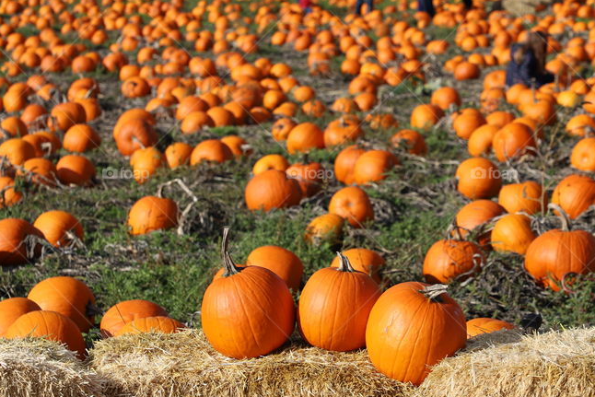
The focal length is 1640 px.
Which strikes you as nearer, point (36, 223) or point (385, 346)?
point (385, 346)

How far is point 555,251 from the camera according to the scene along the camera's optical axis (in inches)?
423

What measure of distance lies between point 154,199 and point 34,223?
40.5 inches

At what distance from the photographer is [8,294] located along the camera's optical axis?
11.3 metres

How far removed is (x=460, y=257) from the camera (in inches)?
438

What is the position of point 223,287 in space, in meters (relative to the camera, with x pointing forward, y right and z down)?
(7.90, -0.36, 0.43)

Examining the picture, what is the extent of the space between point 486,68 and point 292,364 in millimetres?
19074

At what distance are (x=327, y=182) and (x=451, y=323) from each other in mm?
7843

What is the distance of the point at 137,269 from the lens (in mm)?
12216

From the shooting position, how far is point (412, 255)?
1209cm

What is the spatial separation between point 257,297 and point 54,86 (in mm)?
16048

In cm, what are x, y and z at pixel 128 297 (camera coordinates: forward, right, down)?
(1122, -116, 68)

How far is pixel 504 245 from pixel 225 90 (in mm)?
10725

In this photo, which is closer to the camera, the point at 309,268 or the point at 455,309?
the point at 455,309

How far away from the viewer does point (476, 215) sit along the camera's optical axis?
491 inches

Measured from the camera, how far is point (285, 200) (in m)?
14.3

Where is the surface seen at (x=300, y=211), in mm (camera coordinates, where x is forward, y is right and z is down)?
(14141, 28, 111)

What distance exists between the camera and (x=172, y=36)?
31.0 m

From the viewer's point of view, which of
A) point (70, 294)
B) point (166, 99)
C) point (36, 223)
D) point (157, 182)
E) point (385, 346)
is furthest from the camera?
point (166, 99)

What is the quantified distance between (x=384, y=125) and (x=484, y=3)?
17.3 m

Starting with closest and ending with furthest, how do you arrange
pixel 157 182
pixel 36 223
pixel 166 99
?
1. pixel 36 223
2. pixel 157 182
3. pixel 166 99

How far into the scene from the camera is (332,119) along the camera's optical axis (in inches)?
800

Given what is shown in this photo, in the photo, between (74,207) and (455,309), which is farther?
(74,207)
